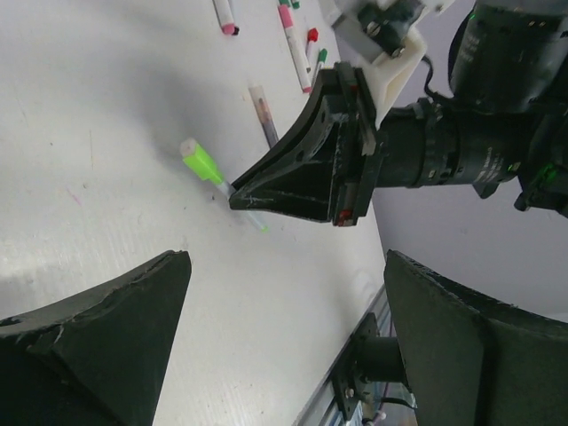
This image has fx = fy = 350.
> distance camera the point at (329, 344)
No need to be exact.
Around 44 centimetres.
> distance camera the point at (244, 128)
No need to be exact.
Around 36 centimetres.
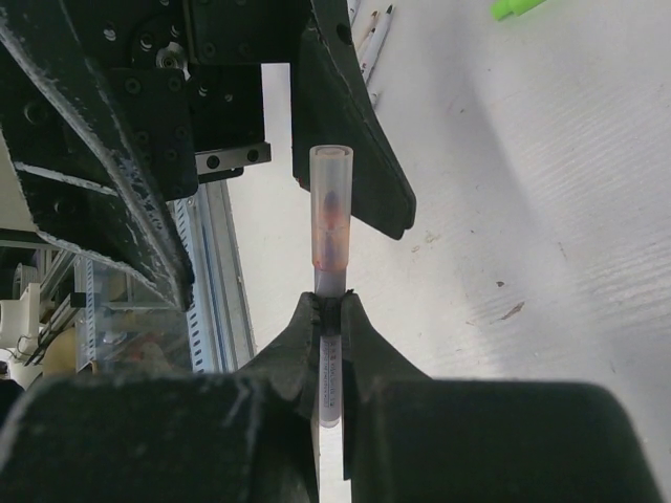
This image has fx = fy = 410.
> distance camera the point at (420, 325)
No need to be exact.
Around 26 centimetres.
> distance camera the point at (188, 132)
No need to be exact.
Around 16 centimetres.
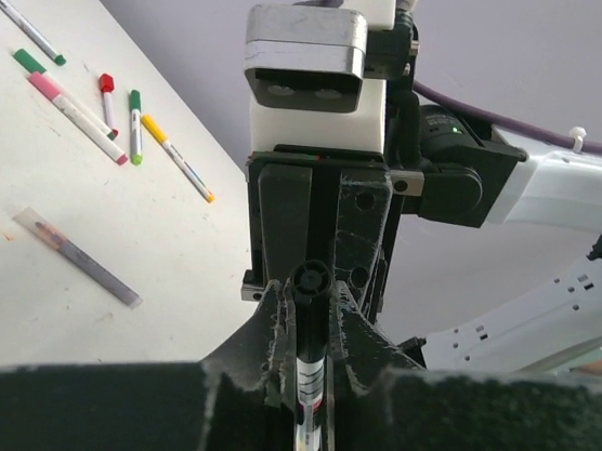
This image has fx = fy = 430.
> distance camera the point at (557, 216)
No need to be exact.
Around 29 centimetres.
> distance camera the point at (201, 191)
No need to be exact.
Around 57 centimetres.
